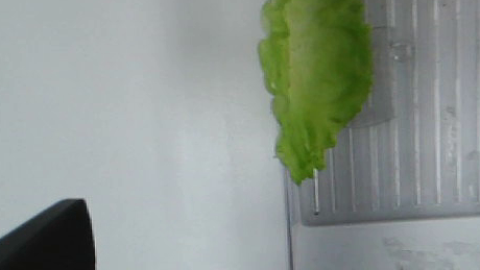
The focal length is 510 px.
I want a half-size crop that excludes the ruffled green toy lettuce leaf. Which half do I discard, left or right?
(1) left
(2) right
2
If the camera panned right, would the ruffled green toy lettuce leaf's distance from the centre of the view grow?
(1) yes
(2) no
2
